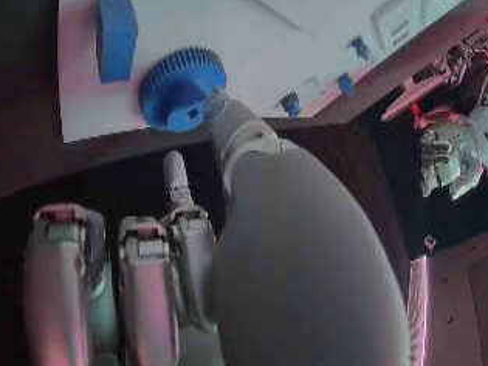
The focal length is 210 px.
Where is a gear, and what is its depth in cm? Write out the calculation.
Position in the image: (183, 89)
Edges: (154, 128), (205, 49)
Apparent span = sqrt((205 - 154)^2 + (128 - 49)^2) = 94 px
True span: about 5.2 cm
Distance = focal length * true span / apparent span = 210 * 5.2 / 94 = 11.6 cm
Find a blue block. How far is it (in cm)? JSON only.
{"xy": [113, 31], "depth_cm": 5.1}
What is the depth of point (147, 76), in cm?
10.7
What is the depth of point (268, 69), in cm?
16.5
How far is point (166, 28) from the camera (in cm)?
8.7
